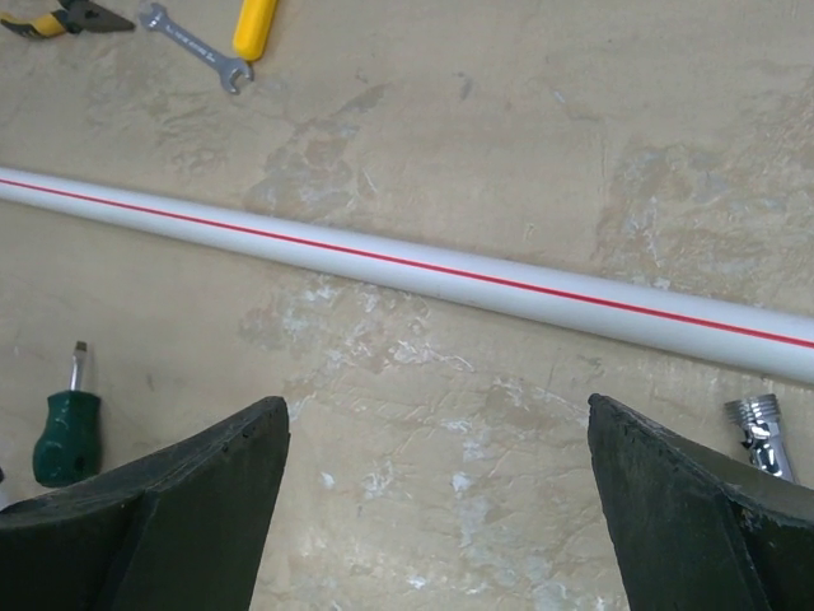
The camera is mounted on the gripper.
**Question:** Give the straight-line distance between the stubby green-handled screwdriver at column 66, row 457 and the tool tip.
A. 12.1 in
B. 5.9 in
**Answer:** A

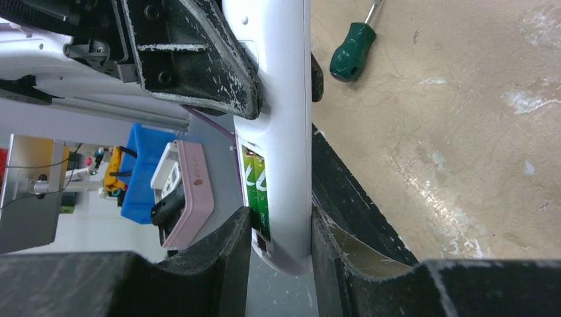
**Question:** Give the straight-line distance between the green-handled screwdriver at column 351, row 52 and the tool tip.
A. 8.4 in
B. 4.5 in
**Answer:** A

